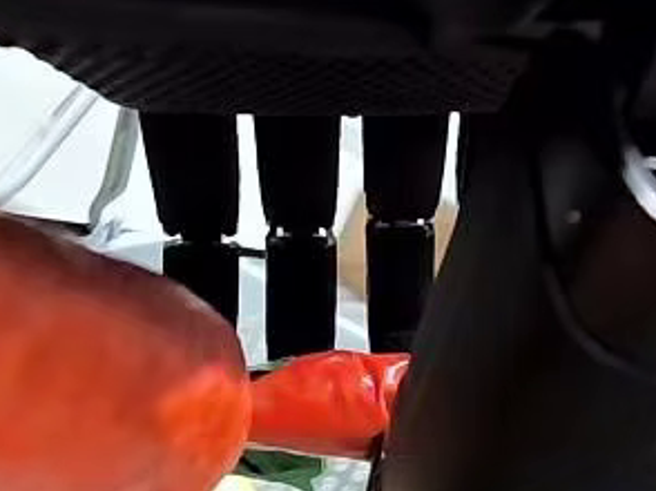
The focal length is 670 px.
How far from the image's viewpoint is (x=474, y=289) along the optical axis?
2.50 inches

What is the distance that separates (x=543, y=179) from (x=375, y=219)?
96mm

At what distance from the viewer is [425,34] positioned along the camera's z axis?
0.201 ft

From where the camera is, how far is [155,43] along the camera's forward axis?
0.07 m

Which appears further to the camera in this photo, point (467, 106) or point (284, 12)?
point (467, 106)

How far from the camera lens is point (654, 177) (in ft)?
0.17

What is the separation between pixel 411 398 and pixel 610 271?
32 millimetres

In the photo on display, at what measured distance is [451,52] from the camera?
6.6cm

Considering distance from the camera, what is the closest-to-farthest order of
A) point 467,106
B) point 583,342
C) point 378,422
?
point 583,342 < point 467,106 < point 378,422

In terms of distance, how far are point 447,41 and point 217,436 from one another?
0.08 metres

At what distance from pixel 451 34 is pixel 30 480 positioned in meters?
0.08

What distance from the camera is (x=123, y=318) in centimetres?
10.3

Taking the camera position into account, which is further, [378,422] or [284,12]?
[378,422]

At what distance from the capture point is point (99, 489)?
0.340ft

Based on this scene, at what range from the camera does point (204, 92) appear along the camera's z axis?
8.8 cm

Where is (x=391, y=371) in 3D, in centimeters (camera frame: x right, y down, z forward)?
(1.3, 2.6, 13.7)

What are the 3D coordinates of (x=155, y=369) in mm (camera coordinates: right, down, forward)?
(-26, 19, 105)

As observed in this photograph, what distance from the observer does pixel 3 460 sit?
9.5 cm

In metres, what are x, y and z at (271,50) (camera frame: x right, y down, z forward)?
(-0.006, -0.020, 0.071)

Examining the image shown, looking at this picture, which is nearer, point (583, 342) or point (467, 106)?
point (583, 342)

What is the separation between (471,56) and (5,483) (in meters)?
0.09

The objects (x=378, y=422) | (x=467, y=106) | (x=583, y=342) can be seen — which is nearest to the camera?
(x=583, y=342)

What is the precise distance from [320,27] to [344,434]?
9.1 cm
